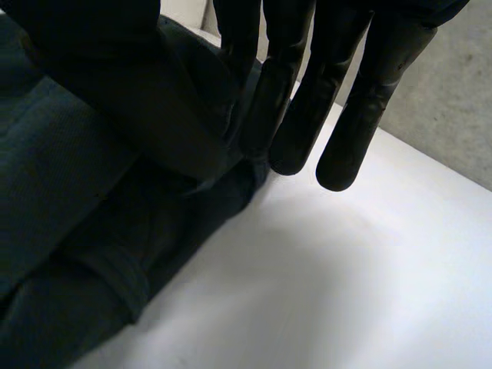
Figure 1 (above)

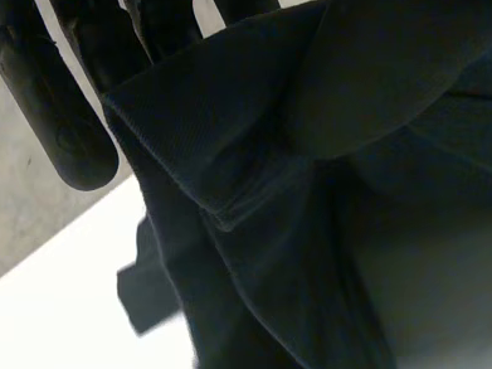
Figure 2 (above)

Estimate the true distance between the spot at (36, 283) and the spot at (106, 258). ~0.109 metres
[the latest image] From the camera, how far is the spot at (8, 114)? ~0.604 metres
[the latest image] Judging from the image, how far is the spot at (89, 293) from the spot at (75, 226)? ~0.192 metres
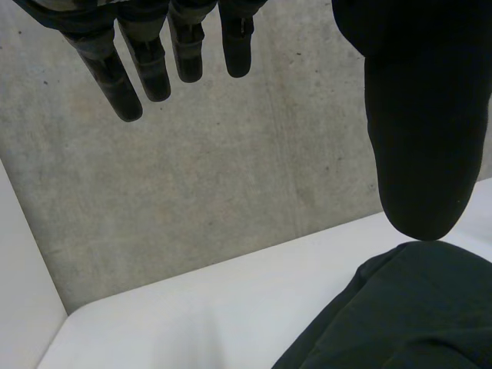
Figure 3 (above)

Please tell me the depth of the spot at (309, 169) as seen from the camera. ~0.731 metres
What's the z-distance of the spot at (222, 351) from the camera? ~0.446 metres
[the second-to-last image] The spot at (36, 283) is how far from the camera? ~0.561 metres
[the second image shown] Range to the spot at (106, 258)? ~0.522 metres
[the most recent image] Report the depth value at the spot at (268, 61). ~0.660 metres
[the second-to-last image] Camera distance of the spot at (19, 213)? ~0.634 metres
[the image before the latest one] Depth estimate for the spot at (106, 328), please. ~0.413 metres
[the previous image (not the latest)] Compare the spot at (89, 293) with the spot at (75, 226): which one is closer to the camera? the spot at (89, 293)
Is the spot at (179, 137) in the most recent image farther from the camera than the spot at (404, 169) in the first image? yes
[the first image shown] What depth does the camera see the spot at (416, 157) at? ~0.467 metres
